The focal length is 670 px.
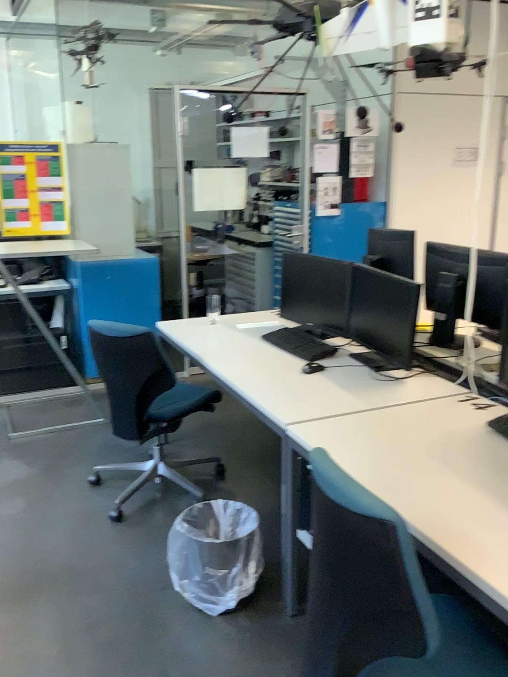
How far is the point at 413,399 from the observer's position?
2.52 meters

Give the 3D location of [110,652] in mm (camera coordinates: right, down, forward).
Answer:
(-481, 1052, 2226)

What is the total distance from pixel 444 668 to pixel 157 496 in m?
1.91

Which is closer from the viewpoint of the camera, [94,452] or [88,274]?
[94,452]

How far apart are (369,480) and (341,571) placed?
0.53 m

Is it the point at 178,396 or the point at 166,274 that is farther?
the point at 166,274

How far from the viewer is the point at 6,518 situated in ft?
10.0

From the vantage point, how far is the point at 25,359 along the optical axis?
4.61 m

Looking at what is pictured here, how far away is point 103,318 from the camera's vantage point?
475 cm

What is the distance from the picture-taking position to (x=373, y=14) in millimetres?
2443

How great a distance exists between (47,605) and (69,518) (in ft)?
2.04

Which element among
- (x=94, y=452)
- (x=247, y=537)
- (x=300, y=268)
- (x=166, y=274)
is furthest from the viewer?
(x=166, y=274)

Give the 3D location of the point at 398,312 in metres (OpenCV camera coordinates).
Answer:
(0.60, -0.11, 2.77)

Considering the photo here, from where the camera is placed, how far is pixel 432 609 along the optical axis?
178cm

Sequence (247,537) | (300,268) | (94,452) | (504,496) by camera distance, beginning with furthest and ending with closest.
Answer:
(94,452)
(300,268)
(247,537)
(504,496)

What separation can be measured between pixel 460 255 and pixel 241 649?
6.41ft

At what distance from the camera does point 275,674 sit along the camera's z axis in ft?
7.03

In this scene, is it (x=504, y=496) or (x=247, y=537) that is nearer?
(x=504, y=496)

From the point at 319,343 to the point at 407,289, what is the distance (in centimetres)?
54

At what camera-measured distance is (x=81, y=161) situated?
448cm

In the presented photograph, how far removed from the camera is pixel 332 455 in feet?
6.65

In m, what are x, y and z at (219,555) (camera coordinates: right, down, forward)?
(-0.12, 0.79, 2.41)

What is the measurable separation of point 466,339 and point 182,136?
2.66m
